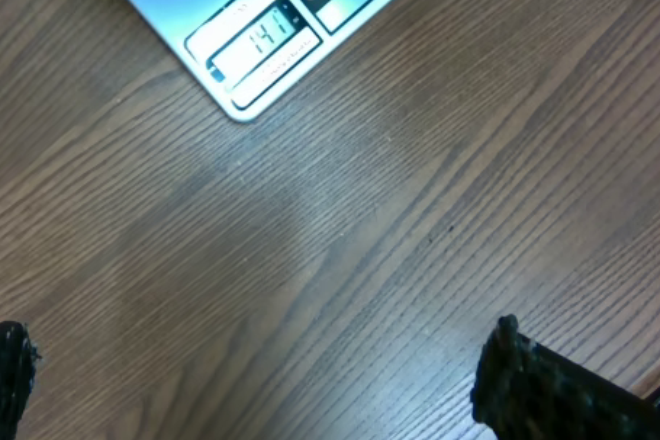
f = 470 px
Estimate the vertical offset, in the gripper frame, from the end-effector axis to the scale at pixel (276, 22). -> Up: 1.3 in.
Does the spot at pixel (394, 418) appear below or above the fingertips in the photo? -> Below.
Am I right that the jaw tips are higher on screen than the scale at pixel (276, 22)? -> No.
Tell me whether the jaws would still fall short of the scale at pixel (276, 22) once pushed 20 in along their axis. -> No.
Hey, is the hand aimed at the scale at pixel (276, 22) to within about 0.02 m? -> No.
